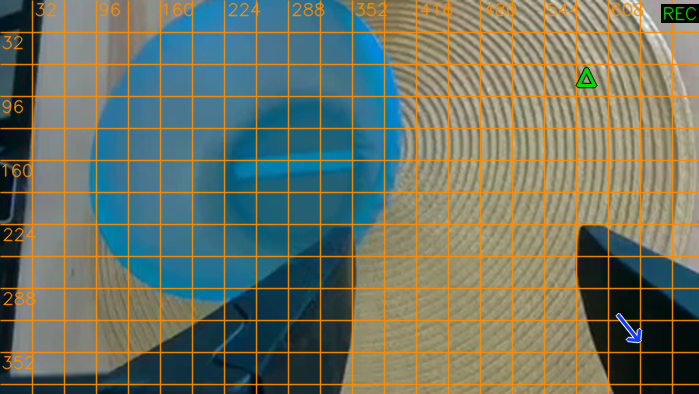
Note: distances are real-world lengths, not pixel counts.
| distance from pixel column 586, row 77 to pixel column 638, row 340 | 25.6 centimetres |
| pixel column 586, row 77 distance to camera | 30.3 centimetres |
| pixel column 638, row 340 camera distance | 8.1 centimetres |
